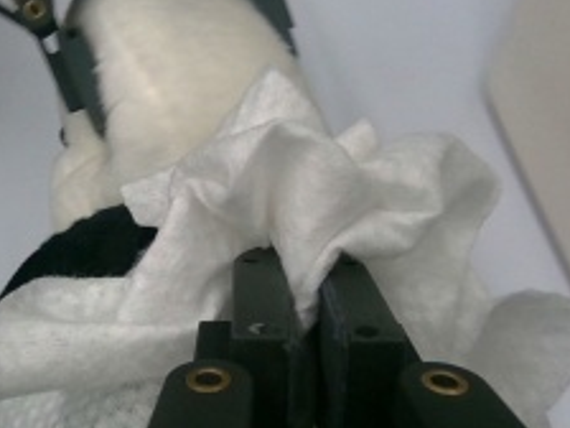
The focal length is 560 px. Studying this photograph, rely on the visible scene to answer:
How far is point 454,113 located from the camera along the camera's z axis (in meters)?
0.348

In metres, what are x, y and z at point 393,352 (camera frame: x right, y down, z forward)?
(0.015, 0.019, 0.076)

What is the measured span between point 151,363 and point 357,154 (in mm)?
61

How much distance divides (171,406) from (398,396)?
1.12 inches

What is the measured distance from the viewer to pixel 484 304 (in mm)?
123

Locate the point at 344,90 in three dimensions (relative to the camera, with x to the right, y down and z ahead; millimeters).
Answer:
(36, -76, 355)

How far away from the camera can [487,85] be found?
0.345 m

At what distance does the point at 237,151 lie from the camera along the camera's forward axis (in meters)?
0.101

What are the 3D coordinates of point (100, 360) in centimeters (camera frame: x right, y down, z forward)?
(-3.3, 2.6, 9.6)

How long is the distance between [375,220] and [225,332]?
0.126 ft

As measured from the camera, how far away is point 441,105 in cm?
35.0

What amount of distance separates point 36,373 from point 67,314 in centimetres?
1.4

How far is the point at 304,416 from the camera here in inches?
3.46

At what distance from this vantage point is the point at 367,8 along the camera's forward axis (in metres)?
0.389

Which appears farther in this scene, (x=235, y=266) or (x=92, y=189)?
(x=92, y=189)

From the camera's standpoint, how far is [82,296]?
0.108 metres

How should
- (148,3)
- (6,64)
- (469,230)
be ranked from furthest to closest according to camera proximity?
1. (6,64)
2. (148,3)
3. (469,230)

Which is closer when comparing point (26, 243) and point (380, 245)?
point (380, 245)

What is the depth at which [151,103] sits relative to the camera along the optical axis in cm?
15.8

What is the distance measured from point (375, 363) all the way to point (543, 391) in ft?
0.165

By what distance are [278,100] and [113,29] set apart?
0.073m

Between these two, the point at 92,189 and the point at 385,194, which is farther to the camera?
the point at 92,189

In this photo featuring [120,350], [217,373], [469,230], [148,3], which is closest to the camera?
[217,373]
